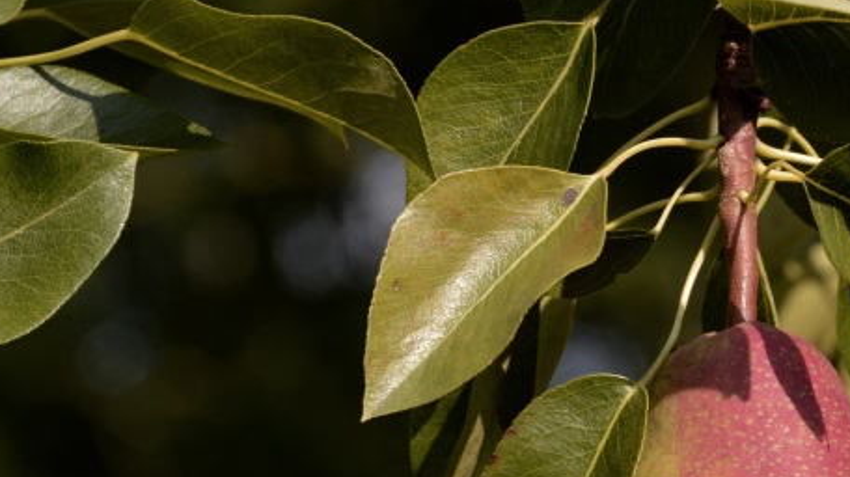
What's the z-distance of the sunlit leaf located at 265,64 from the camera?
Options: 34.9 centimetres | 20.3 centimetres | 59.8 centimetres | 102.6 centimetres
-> 34.9 centimetres
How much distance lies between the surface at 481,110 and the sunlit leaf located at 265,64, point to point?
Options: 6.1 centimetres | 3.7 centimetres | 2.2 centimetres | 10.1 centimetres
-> 3.7 centimetres
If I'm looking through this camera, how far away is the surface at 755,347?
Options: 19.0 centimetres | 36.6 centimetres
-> 36.6 centimetres
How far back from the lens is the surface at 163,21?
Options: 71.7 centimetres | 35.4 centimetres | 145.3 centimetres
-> 35.4 centimetres
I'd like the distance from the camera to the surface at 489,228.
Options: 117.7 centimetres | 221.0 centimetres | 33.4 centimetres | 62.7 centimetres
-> 33.4 centimetres
